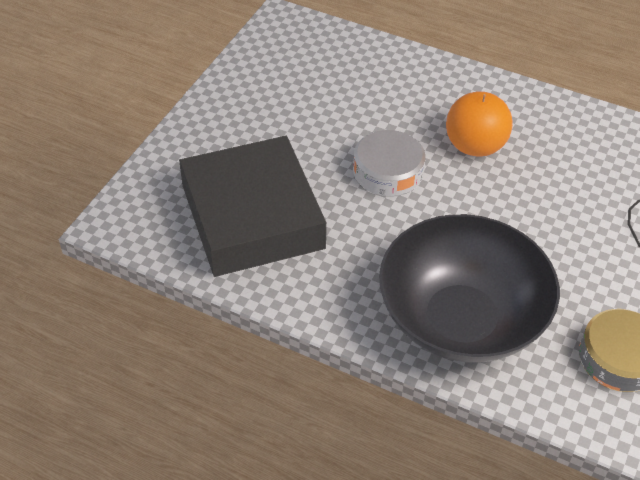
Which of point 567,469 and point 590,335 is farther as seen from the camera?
point 567,469

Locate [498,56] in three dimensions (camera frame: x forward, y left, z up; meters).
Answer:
(2.476, -0.441, 0.453)

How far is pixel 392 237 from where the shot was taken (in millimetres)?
1150

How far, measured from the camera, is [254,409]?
71.80 inches

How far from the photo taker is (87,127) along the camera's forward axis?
2.29 metres

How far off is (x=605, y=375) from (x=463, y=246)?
0.21 m

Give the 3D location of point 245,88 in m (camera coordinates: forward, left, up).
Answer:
(1.311, 0.097, 0.198)

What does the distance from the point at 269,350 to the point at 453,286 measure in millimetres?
857

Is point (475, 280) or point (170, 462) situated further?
point (170, 462)

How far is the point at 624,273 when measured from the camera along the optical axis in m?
1.12

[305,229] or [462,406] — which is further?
[305,229]

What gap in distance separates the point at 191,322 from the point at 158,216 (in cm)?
80.5

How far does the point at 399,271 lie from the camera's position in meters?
1.08

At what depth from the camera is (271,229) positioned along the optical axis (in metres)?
1.09

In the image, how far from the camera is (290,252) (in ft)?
3.67

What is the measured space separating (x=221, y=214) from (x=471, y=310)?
0.29 m

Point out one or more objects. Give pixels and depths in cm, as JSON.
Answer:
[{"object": "bowl", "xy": [469, 287], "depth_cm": 109.9}]

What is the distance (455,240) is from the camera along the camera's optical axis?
110.6 cm
